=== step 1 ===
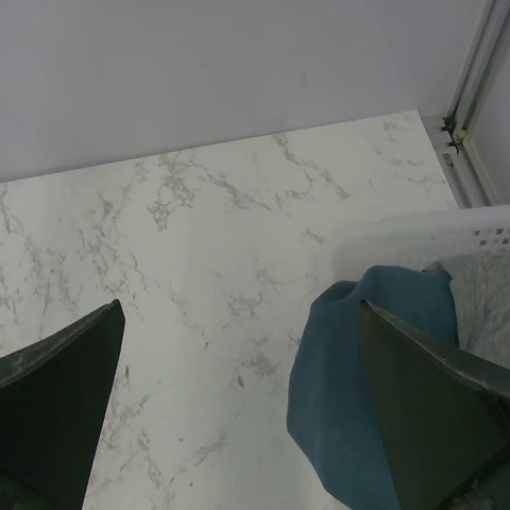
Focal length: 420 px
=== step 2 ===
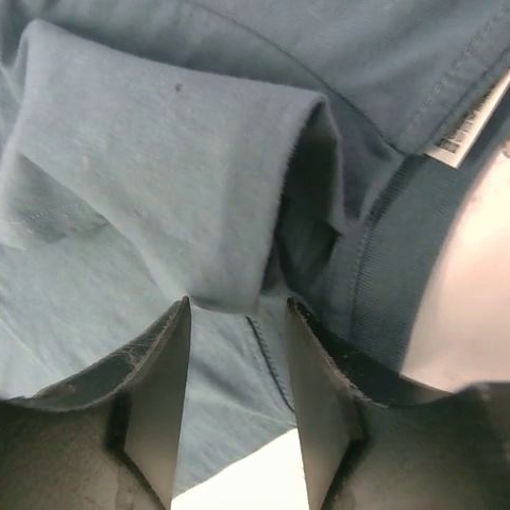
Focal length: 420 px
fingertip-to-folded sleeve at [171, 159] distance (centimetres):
6.1
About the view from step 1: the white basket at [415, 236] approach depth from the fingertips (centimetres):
17.2
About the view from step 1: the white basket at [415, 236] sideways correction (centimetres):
right by 15.8
